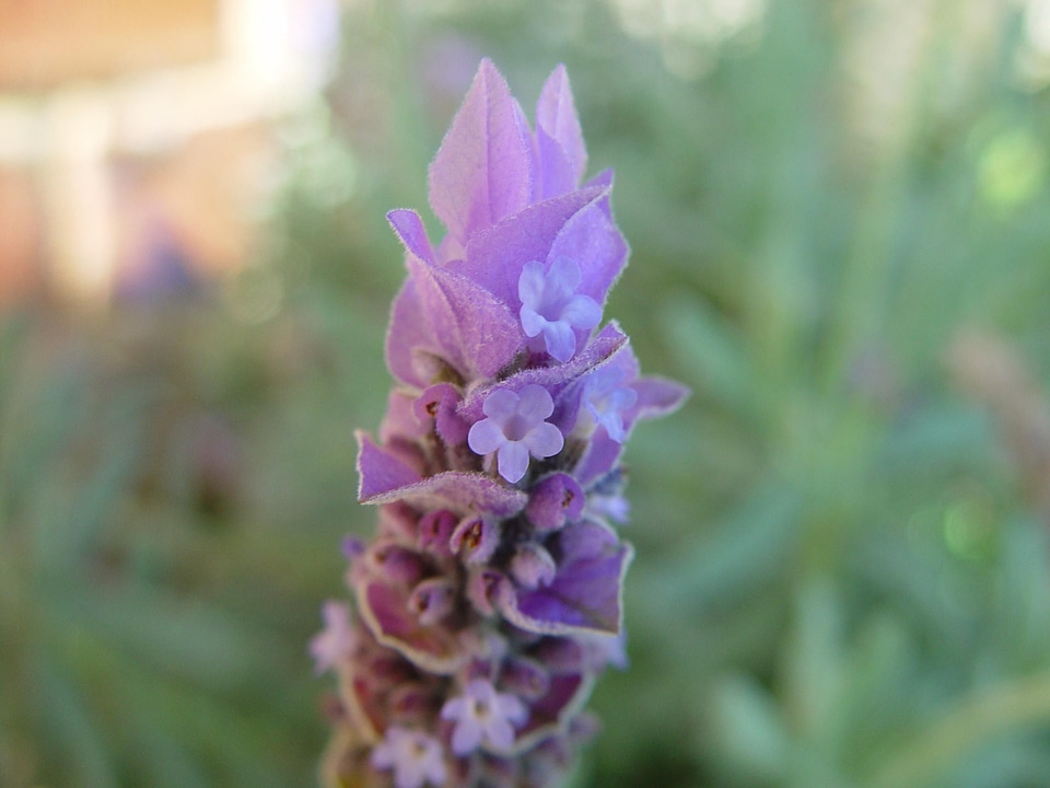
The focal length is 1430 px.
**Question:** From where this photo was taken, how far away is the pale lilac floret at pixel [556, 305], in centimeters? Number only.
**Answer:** 10

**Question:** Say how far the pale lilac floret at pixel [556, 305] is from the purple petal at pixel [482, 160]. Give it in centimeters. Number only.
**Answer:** 1

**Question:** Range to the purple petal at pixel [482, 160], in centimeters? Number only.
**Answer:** 10

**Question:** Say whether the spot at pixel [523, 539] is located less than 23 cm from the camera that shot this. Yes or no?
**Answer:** yes

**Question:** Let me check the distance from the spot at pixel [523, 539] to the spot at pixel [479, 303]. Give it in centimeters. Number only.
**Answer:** 2

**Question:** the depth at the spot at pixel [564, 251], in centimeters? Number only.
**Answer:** 10

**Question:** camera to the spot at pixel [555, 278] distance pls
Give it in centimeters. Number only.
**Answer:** 10

